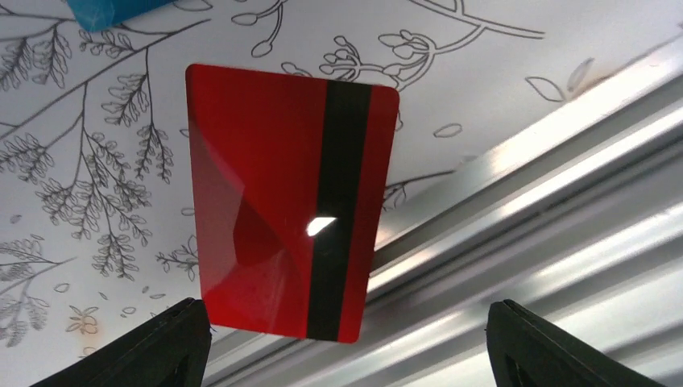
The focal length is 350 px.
gripper opening for the red credit card (mm): 54
the aluminium rail at column 562, row 197 / the red credit card at column 290, row 201 distance (mm): 75
